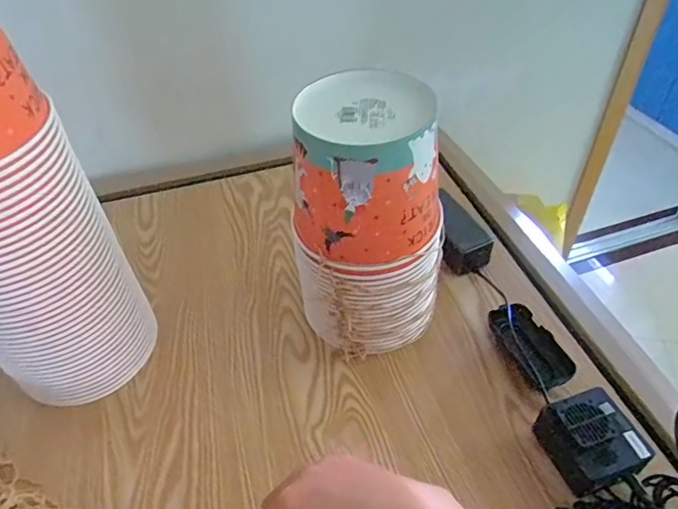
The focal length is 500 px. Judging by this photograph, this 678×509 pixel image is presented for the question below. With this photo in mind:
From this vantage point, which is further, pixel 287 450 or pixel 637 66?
pixel 637 66

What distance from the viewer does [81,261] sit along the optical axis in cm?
49.8

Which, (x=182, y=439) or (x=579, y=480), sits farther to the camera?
(x=182, y=439)

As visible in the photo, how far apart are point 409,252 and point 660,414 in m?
0.313

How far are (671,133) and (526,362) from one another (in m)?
1.774

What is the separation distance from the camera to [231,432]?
52.8 centimetres

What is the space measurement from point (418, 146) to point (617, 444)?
325 millimetres

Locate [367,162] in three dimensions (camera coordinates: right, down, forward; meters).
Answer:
(0.023, -0.076, 0.408)

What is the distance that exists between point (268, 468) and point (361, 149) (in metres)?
0.328

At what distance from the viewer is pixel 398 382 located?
55.7 centimetres

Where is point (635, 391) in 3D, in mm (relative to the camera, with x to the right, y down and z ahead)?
(321, 149, 537)

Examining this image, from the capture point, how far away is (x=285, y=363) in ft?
1.915

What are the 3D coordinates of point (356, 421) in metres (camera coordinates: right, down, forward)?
(0.018, 0.177, 0.527)

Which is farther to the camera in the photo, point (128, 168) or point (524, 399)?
point (128, 168)

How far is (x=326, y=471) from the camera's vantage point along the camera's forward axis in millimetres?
314

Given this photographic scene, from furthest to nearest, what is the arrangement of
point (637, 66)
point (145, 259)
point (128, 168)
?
1. point (637, 66)
2. point (128, 168)
3. point (145, 259)

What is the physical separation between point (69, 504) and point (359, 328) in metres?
0.331

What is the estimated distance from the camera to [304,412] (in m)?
0.539

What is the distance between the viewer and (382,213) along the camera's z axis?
443 millimetres

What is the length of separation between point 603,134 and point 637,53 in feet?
0.761

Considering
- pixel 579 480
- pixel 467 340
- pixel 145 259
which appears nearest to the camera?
pixel 579 480

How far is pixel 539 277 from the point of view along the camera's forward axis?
66.3cm

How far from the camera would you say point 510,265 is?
669mm
